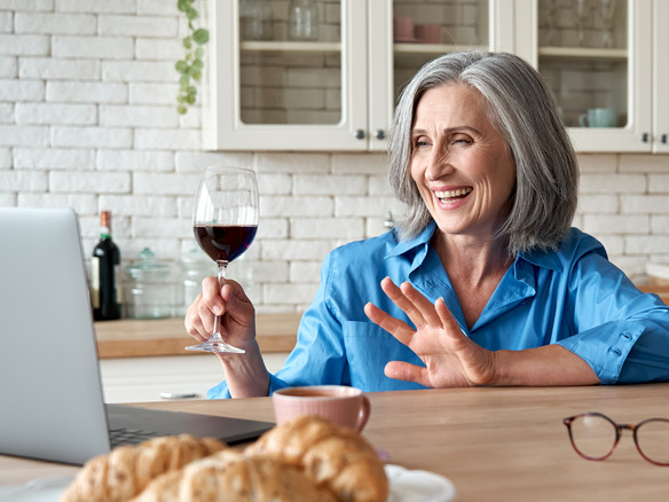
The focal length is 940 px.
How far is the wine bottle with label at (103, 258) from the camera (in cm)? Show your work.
Opposite edges: (105, 210), (105, 320)
Actual size ≈ 37.2 cm
Size in the image = 320 - 210 = 110 px
Distance from the camera = focal length * actual size / size in the image = 940 * 37.2 / 110 = 317.9 cm
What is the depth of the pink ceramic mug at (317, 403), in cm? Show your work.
Opposite edges: (272, 401), (371, 410)
Actual size ≈ 10.1 cm
Size in the image = sqrt((371 - 272)^2 + (410 - 401)^2) = 99 px
Distance from the camera = focal length * actual size / size in the image = 940 * 10.1 / 99 = 95.9 cm
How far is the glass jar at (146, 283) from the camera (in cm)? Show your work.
Opposite edges: (148, 247), (148, 319)
Actual size ≈ 25.1 cm
Size in the image = 319 - 247 = 72 px
Distance from the camera = focal length * actual size / size in the image = 940 * 25.1 / 72 = 327.7 cm
